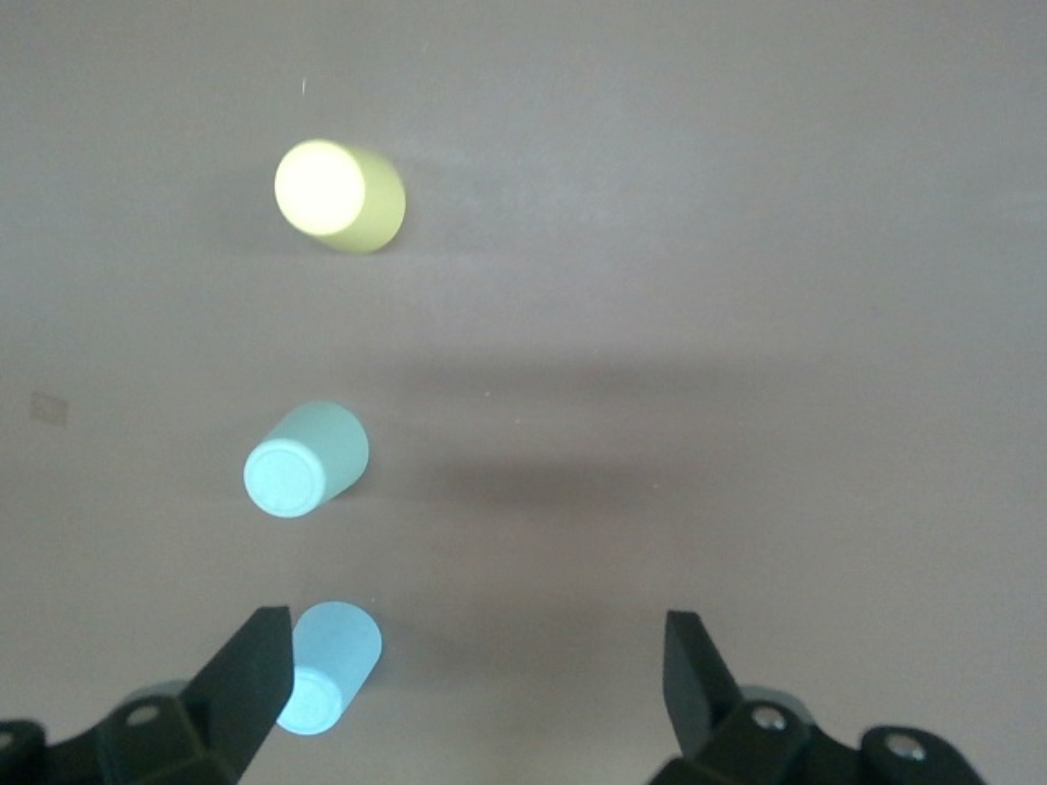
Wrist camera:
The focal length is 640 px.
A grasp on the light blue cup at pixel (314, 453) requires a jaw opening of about 6.5 cm.
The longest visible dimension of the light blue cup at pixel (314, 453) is 9.9 cm.
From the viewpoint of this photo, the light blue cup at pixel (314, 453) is 42.8 cm away.
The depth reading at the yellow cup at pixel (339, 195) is 39.1 cm.
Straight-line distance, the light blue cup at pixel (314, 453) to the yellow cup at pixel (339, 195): 17.0 cm.
